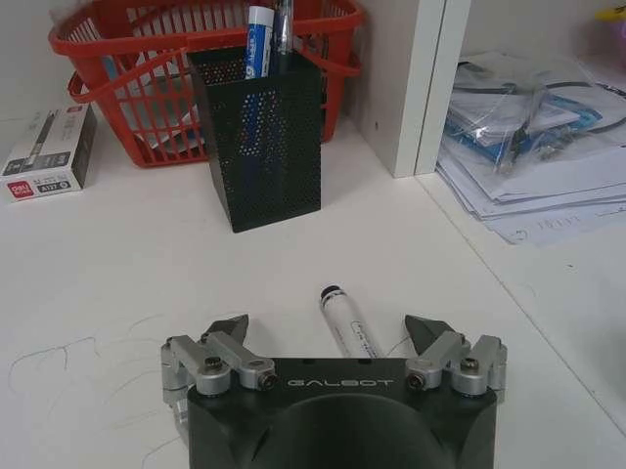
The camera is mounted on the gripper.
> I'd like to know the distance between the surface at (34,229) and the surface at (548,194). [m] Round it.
0.40 m
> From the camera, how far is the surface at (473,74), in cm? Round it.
39 cm
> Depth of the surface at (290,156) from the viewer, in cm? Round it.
26 cm
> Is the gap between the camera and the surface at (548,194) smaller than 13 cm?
No
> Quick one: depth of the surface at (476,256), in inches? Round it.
10 in
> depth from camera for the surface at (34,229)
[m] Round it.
0.29 m
